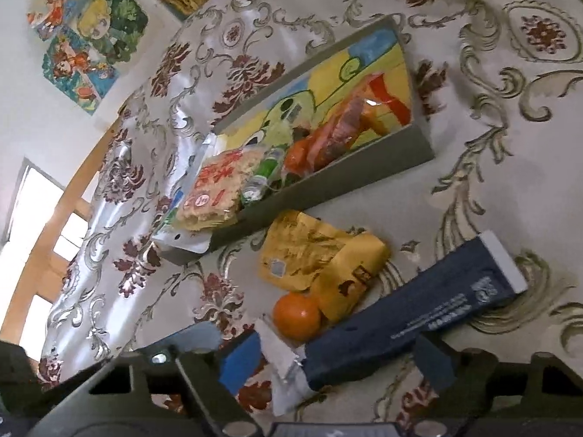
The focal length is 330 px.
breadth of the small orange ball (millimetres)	35
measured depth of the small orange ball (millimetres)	217
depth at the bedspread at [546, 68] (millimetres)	178
